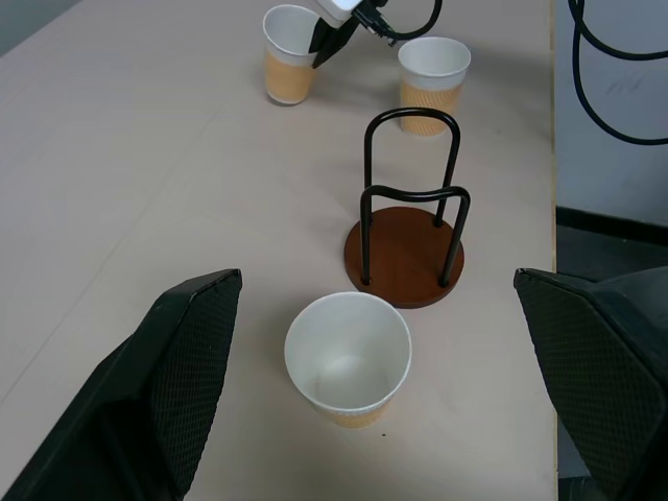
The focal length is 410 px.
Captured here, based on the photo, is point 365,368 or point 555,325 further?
point 365,368

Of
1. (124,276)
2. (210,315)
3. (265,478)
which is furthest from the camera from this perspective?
(124,276)

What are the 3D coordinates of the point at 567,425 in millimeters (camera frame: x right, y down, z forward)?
(47, 35, 81)

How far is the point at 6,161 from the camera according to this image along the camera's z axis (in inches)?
18.53

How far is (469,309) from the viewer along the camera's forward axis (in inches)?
13.16

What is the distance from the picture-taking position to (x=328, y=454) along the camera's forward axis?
0.276 meters

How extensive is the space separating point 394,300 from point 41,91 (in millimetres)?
559

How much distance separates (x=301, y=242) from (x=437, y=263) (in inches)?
4.86

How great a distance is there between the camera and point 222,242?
38.5cm

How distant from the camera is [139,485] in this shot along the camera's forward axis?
0.061 metres

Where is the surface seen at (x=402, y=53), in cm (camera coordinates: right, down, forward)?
(6.9, -20.1, 41.2)

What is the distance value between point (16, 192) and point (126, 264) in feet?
0.599

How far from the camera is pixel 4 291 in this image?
0.368 metres

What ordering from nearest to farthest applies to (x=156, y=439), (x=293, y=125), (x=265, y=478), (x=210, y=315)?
(x=156, y=439)
(x=210, y=315)
(x=265, y=478)
(x=293, y=125)

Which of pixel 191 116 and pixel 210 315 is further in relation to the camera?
pixel 191 116

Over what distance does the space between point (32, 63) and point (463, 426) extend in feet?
2.411

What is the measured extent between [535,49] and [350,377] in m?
0.497

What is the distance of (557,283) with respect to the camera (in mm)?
86

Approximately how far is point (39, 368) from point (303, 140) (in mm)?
326

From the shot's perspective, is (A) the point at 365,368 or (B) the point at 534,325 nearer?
(B) the point at 534,325

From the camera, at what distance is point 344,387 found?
0.980 ft

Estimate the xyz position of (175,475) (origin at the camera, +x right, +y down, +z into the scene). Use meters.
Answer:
(-0.026, 0.037, 0.067)

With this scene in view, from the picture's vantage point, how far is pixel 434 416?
0.955 feet
